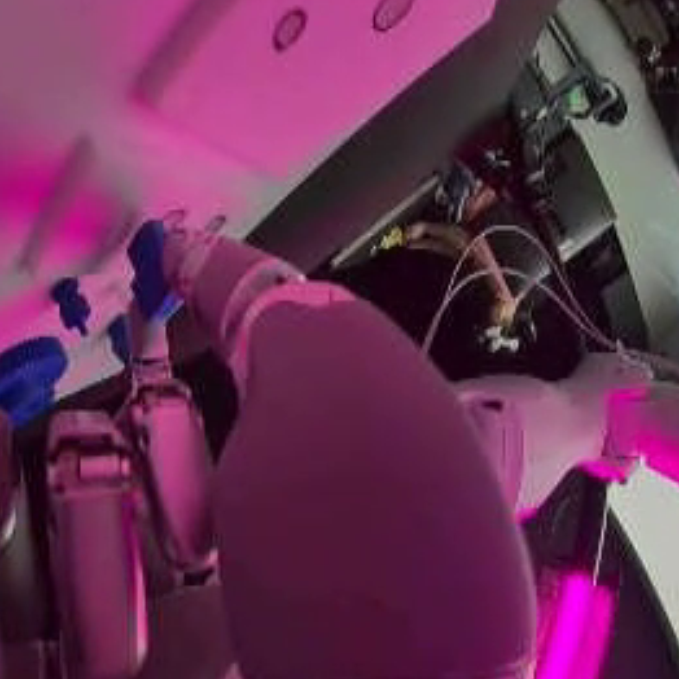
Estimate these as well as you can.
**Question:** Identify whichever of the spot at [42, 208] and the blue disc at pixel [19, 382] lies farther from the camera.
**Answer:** blue disc at pixel [19, 382]

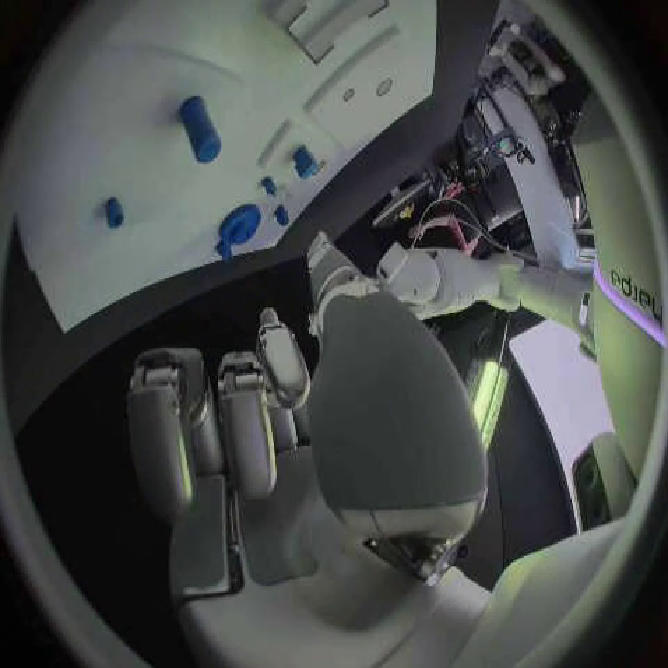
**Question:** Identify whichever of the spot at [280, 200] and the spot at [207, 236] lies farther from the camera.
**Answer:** spot at [280, 200]

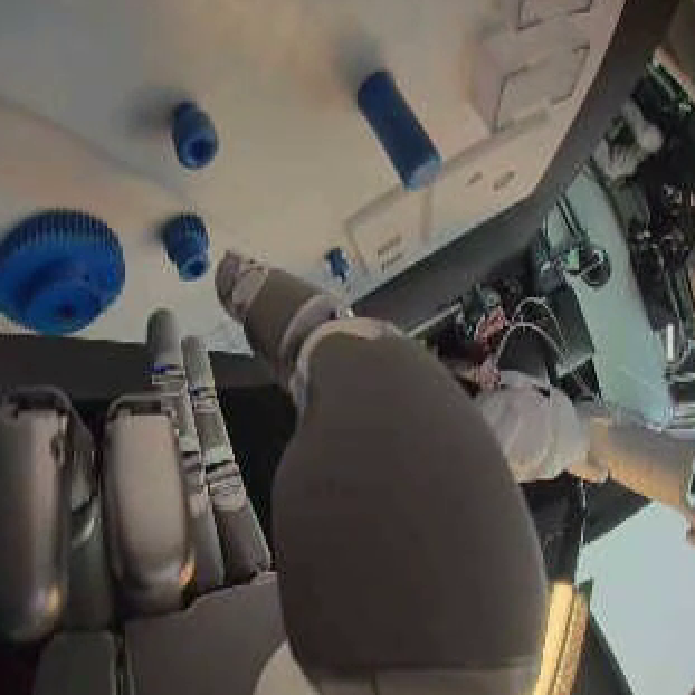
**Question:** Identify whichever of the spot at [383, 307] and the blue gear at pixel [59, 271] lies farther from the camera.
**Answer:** spot at [383, 307]

